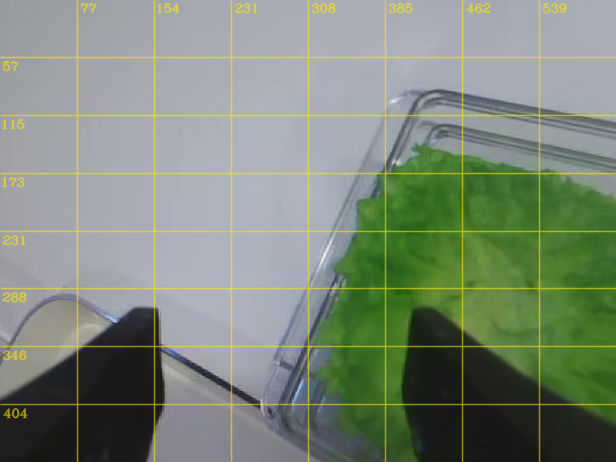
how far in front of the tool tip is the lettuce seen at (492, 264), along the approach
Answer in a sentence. Moving straight along its axis, the tool tip reaches the level of the lettuce seen at (492, 264) after 0.089 m.
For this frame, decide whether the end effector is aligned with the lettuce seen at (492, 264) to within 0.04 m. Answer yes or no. No.
